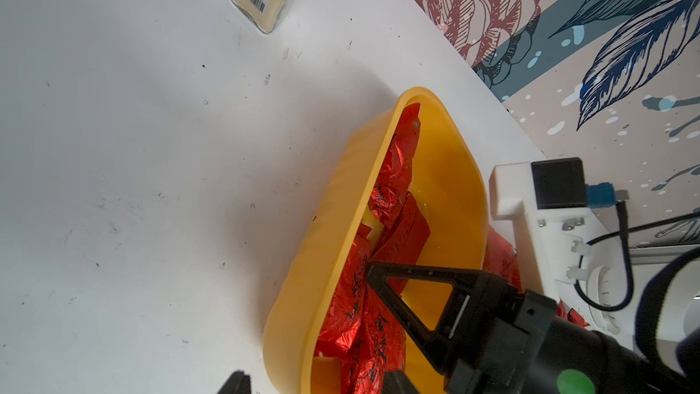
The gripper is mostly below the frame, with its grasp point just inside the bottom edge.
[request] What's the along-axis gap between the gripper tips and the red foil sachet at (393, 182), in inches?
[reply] The red foil sachet at (393, 182) is 6.0 in ahead.
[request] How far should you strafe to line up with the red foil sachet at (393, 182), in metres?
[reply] Looks like 0.060 m to the right.
